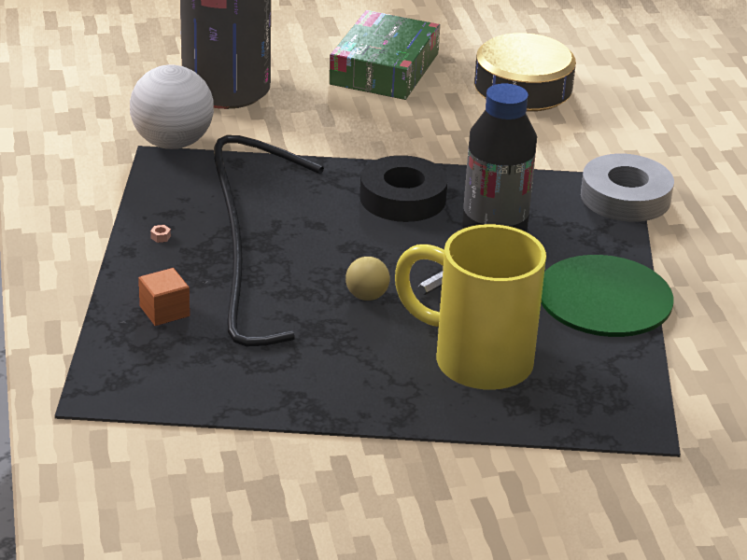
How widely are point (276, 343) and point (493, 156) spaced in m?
0.216

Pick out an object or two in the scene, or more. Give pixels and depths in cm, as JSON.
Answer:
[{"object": "box", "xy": [384, 54], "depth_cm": 152.6}]

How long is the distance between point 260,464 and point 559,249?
0.329 meters

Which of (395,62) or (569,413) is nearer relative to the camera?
(569,413)

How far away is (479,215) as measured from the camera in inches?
52.48

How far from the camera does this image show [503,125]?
4.248 feet

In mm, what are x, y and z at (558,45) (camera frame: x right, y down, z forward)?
(160, -202, 1542)

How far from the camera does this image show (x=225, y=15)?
144.2 centimetres

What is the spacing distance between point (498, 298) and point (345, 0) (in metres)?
0.601

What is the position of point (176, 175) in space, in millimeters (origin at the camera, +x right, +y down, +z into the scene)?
(-154, -82, 1403)

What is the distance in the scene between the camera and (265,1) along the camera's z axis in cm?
145.8

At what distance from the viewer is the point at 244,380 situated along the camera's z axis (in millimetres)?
1193

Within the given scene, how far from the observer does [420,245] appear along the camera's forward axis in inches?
47.08

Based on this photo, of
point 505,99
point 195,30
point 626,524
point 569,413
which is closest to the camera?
point 626,524

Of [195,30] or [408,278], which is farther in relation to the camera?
[195,30]

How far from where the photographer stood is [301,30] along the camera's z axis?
1.623 meters

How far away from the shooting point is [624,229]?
4.480 feet

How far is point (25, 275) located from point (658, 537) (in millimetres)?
495
